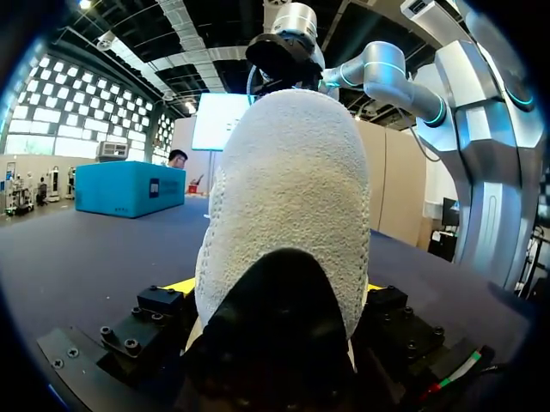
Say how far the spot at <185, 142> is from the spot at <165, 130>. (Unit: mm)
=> 4196 mm
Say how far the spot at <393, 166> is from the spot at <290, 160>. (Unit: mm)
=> 2723 mm
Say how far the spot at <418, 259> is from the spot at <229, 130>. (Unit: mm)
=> 1798 mm
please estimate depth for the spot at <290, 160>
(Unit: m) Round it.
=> 0.06 m
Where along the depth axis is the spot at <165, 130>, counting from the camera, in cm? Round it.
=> 506 cm
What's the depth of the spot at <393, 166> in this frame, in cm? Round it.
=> 212 cm
